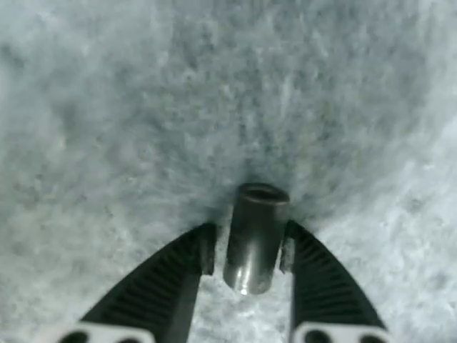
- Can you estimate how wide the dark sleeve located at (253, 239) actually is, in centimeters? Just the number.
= 1.7
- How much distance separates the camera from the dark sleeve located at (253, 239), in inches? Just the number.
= 3.9
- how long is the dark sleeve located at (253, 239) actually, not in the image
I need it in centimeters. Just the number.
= 3.6
